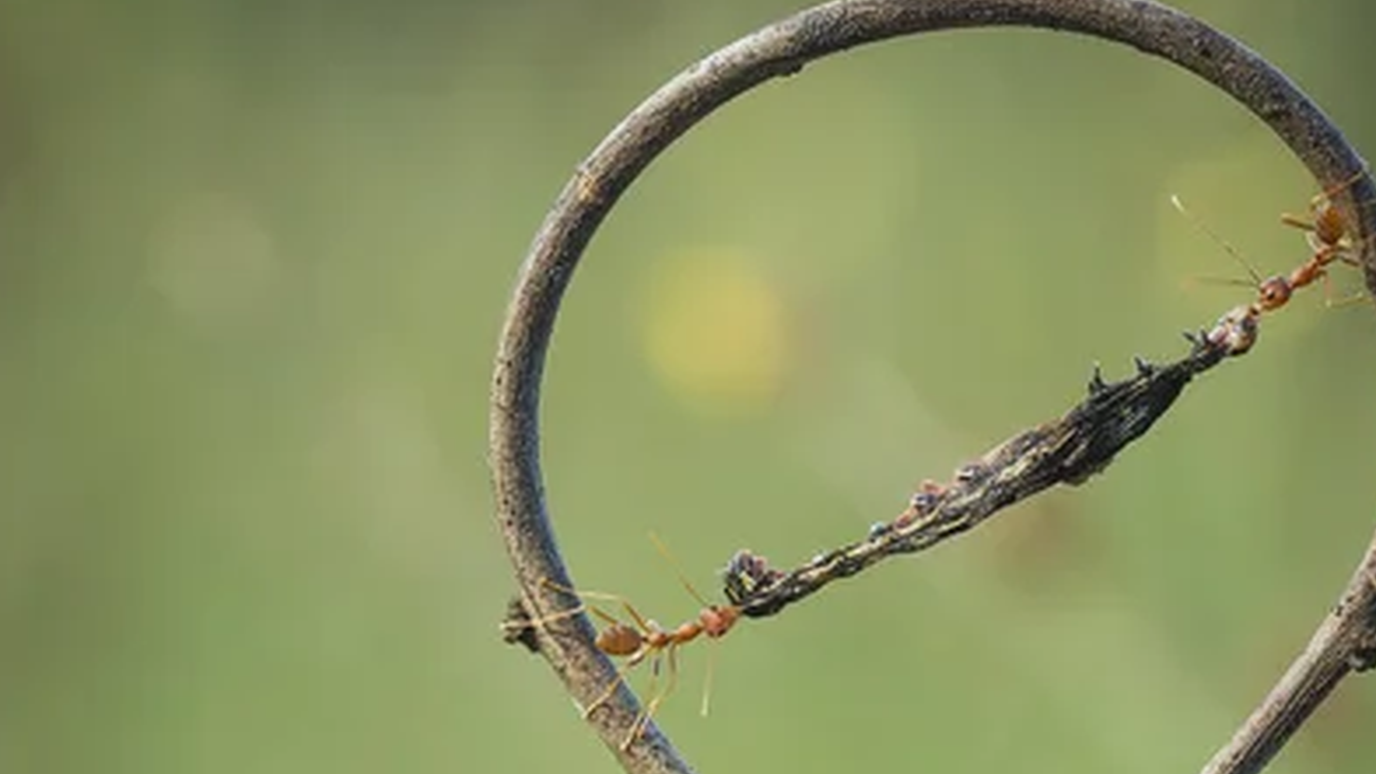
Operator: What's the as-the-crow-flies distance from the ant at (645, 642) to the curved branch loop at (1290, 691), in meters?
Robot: 0.044 meters.
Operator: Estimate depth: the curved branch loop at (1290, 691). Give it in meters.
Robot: 0.173 meters.
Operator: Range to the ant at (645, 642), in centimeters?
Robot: 20.0 centimeters.
